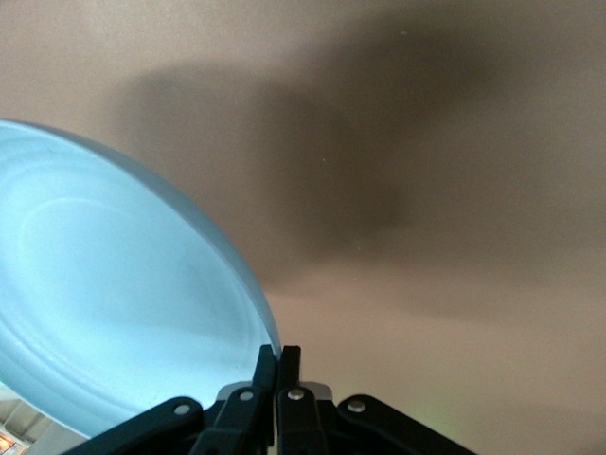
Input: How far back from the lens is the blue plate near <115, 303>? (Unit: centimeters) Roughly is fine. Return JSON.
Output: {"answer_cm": 19}
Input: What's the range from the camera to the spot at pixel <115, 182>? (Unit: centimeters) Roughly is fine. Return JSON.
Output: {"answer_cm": 15}
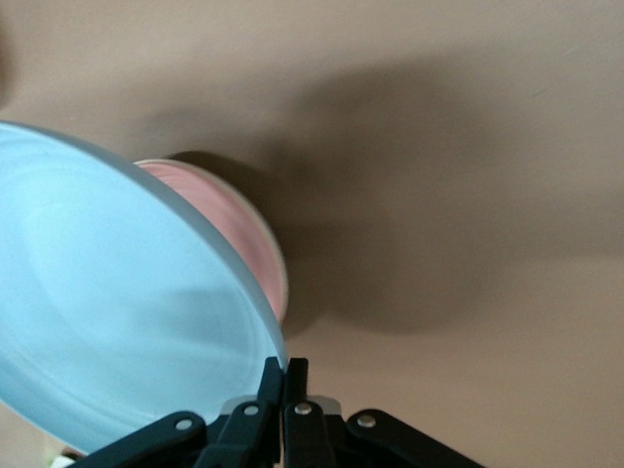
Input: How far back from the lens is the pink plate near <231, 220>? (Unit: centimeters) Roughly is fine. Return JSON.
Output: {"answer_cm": 28}
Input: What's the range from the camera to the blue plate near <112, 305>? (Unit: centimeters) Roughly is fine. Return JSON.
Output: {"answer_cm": 19}
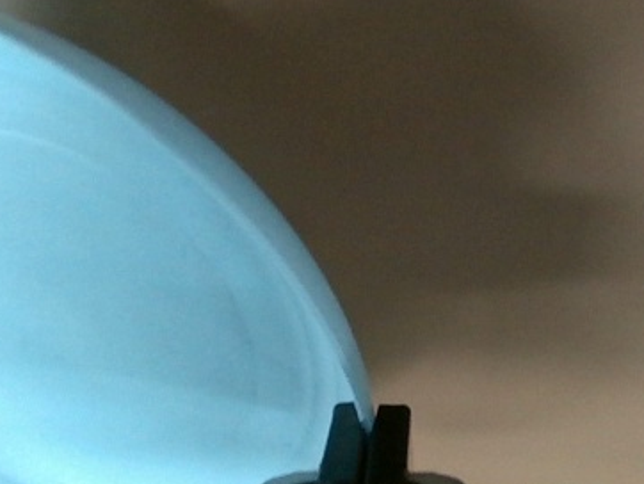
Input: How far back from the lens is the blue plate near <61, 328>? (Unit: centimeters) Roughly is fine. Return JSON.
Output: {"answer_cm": 20}
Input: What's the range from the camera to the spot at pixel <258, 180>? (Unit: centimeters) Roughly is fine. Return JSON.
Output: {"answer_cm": 21}
